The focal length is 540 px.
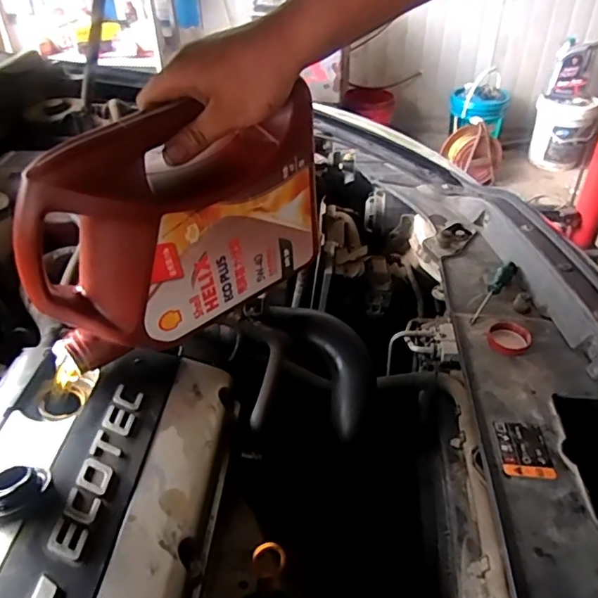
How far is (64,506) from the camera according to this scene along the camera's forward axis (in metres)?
0.449

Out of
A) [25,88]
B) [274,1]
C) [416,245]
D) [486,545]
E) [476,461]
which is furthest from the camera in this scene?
[274,1]

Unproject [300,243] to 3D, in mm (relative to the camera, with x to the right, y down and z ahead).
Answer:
(1, -60, 588)

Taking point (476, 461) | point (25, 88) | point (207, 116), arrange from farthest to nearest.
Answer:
point (25, 88)
point (476, 461)
point (207, 116)

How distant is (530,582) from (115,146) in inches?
18.16

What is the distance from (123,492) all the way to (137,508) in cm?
1.9

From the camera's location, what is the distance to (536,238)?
0.700m

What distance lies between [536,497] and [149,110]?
1.510ft

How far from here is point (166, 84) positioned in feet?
1.463

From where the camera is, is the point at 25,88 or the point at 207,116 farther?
the point at 25,88

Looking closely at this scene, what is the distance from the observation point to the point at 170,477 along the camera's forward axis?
493mm

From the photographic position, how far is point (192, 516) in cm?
47.3

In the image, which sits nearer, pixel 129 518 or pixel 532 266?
pixel 129 518

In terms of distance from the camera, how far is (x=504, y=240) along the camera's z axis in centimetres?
73.7

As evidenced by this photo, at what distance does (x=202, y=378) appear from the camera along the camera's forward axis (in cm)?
58.6

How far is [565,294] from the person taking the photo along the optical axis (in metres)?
0.622

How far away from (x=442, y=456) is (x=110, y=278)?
437mm

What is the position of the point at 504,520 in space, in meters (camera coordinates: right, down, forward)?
(0.167, 0.180, 0.437)

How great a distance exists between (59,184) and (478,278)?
51.8 cm

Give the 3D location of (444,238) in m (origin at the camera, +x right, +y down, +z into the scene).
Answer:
(0.206, -0.085, 0.762)

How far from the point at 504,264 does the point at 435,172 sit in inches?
10.39

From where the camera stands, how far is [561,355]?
1.933 feet

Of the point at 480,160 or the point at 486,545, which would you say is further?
the point at 480,160
